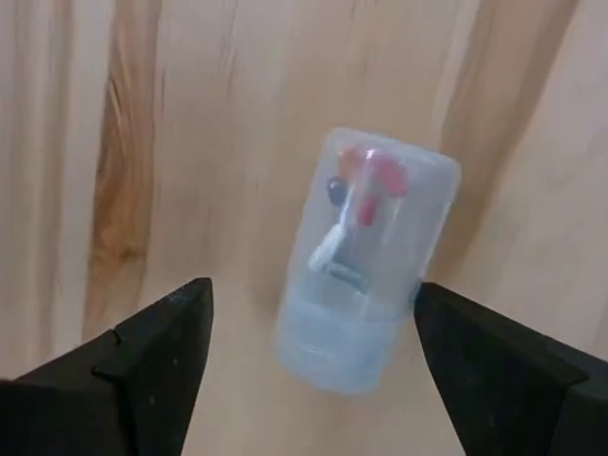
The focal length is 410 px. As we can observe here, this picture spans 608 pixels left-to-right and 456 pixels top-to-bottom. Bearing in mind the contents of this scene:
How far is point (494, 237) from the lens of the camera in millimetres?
138

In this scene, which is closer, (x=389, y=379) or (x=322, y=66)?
(x=322, y=66)

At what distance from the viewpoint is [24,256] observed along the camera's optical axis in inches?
4.19

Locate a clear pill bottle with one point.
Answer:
[362, 259]

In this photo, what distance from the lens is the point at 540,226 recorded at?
5.55 inches

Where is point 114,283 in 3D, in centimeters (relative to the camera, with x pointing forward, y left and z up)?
(11.4, 5.4, -1.6)

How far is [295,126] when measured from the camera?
11.4 cm

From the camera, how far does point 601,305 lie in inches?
6.14

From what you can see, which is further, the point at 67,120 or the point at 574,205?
the point at 574,205

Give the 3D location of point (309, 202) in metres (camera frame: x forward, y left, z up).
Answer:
(0.114, -0.001, 0.007)

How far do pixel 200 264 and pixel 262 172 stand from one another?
32 mm

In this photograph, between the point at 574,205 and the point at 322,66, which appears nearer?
the point at 322,66

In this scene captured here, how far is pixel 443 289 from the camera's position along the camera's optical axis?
100mm

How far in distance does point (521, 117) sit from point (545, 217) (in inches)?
1.39

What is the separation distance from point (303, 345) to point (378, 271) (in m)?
0.029

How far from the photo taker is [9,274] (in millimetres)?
107

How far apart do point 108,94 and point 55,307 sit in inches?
2.39

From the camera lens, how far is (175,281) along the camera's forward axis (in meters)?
0.117
